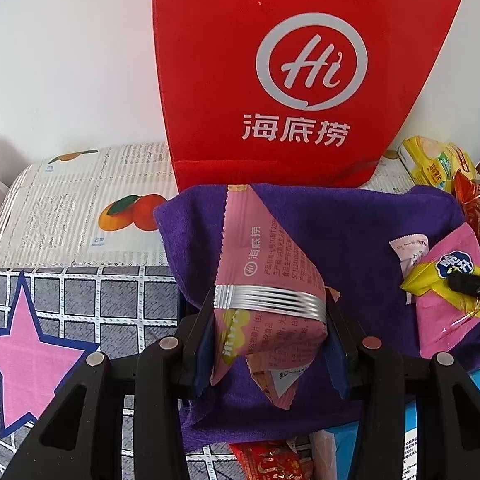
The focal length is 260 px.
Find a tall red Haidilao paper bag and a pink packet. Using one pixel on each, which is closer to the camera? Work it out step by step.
Tall red Haidilao paper bag: pixel (296, 55), depth ~ 14.7 cm
Pink packet: pixel (268, 305), depth ~ 8.4 cm
Comparison: 8.4 < 14.7
Answer: pink packet
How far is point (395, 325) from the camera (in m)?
0.21
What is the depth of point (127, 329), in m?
0.18
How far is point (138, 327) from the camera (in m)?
0.18
